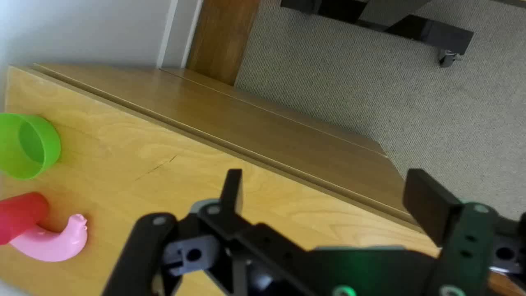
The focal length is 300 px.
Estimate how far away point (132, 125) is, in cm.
51.9
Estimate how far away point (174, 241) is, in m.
0.105
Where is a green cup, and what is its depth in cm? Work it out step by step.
Location: (30, 140)
Edge pixels: (30, 115), (30, 178)
Size in the image = 178 - 115 = 63 px
True size ~ 11.5 cm
Distance = focal length * true size / size in the image = 300 * 11.5 / 63 = 54.8 cm
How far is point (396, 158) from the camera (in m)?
1.183
